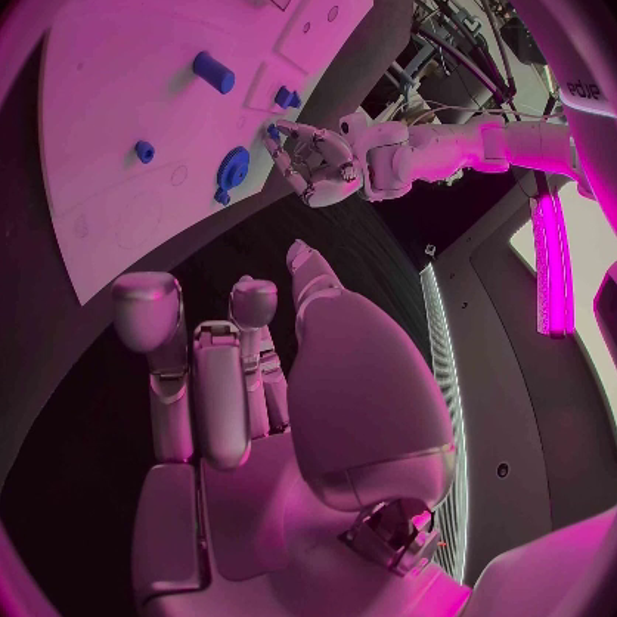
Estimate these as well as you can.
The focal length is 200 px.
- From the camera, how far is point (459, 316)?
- 205.6 centimetres
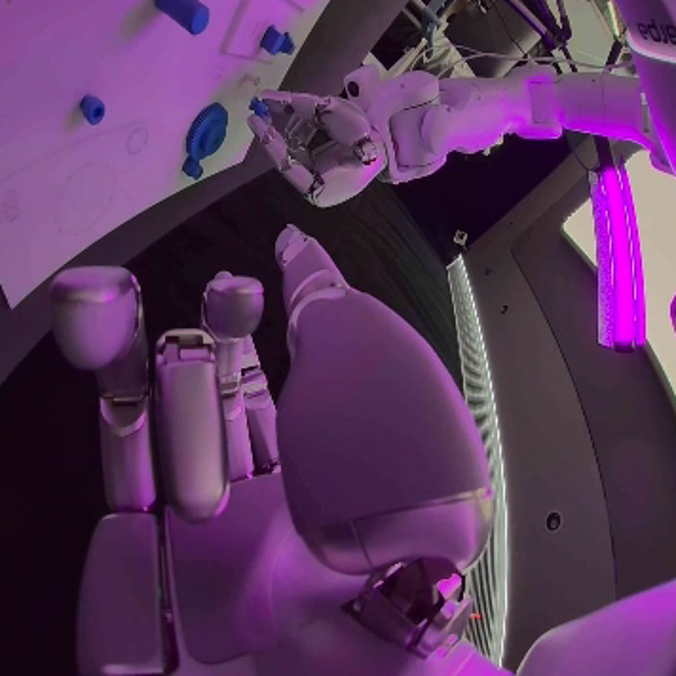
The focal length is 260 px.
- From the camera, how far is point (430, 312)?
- 212.5 centimetres
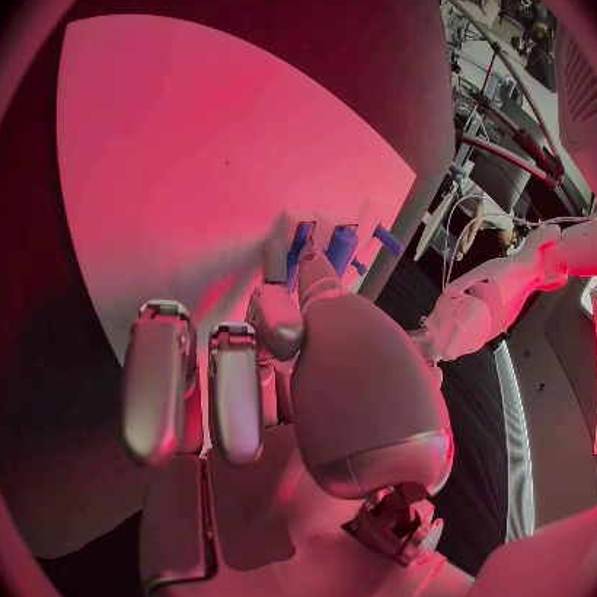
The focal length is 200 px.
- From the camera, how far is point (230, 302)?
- 12.8 centimetres
